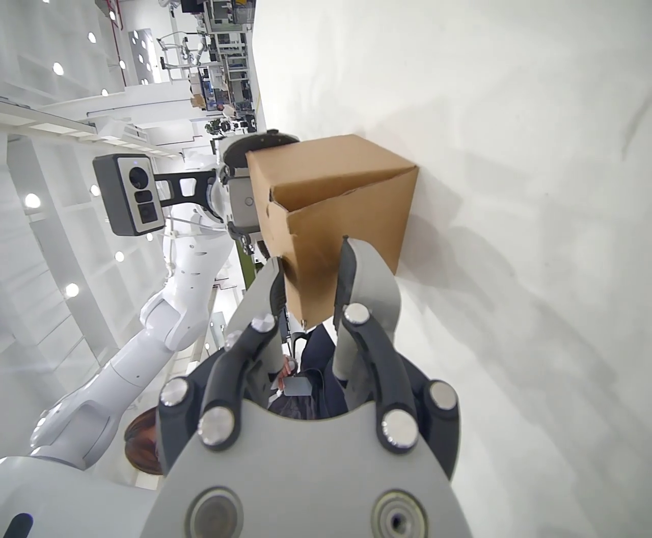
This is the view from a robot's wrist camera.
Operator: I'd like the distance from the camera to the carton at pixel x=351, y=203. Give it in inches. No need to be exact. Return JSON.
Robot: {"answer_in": 4}
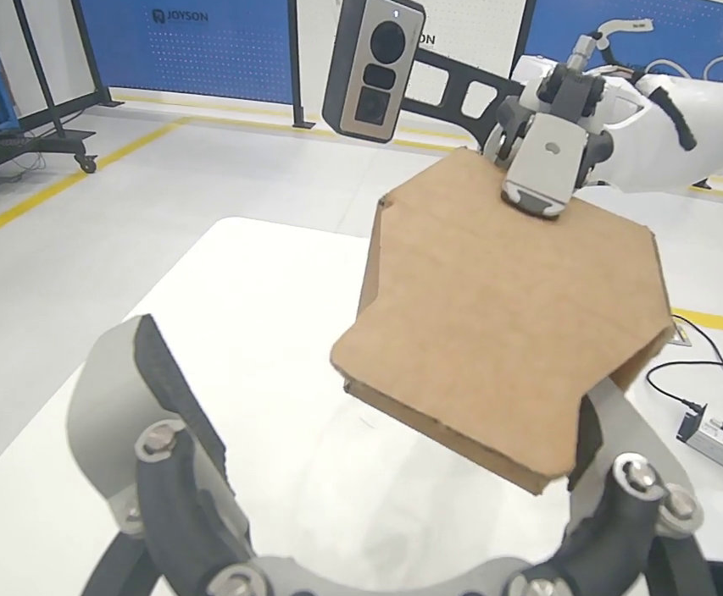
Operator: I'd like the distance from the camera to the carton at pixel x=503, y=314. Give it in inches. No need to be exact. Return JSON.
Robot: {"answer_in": 3}
